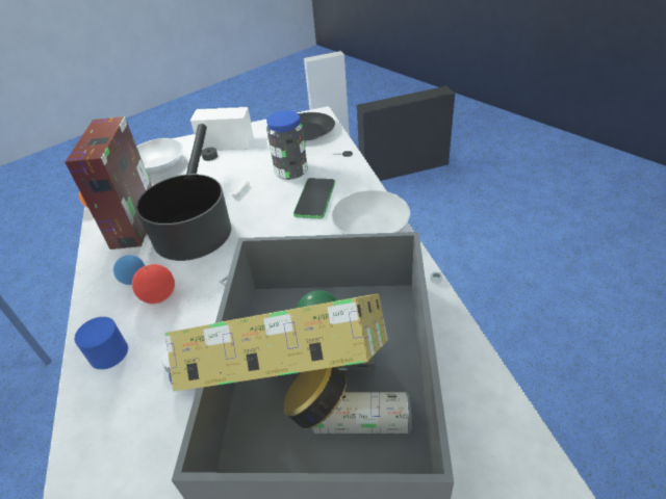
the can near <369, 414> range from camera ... 25.3 inches
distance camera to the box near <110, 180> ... 35.6 inches
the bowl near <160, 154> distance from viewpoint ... 50.3 inches
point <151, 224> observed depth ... 36.1 inches
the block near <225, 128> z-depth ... 48.9 inches
